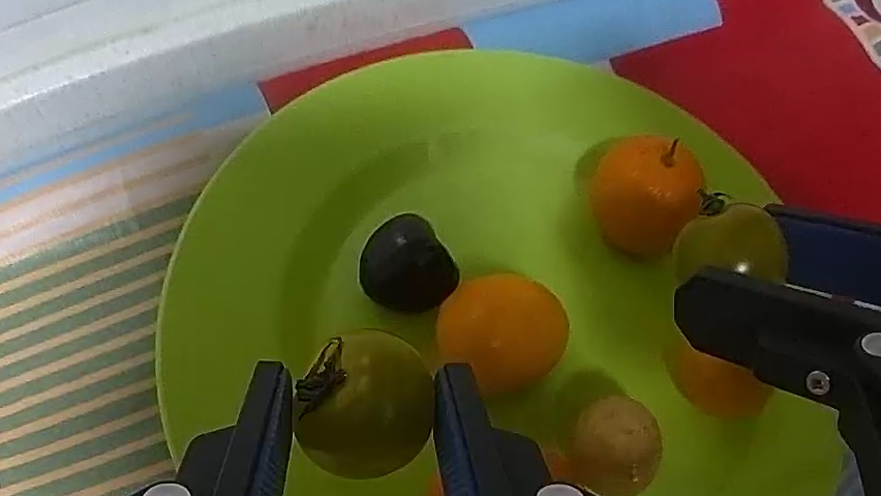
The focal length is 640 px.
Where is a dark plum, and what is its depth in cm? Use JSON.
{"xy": [406, 263], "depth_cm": 17.3}
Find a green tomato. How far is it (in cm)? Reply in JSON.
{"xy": [365, 413], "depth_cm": 10.6}
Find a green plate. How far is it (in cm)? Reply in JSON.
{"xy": [267, 242], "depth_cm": 18.7}
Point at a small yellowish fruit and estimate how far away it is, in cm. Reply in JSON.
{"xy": [618, 439], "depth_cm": 14.2}
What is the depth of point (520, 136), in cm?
22.1
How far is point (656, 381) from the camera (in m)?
0.175
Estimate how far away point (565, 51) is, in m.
0.252
